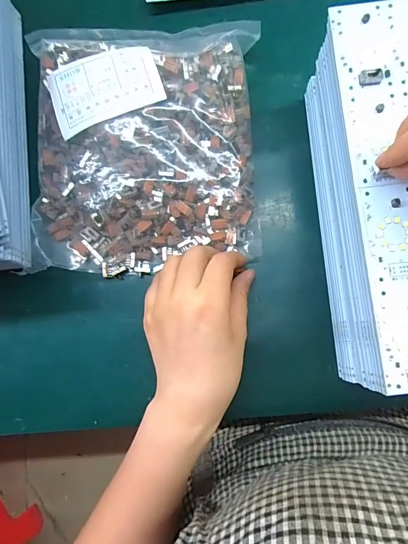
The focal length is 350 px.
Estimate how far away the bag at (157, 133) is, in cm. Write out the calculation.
Opposite edges: (142, 30), (142, 275)
Physical span ≈ 19.9 cm
Span in pixels = 275 − 30 = 245 px
Distance = focal length × physical span ÷ span in pixels = 350 × 19.9 ÷ 245 = 28.4 cm
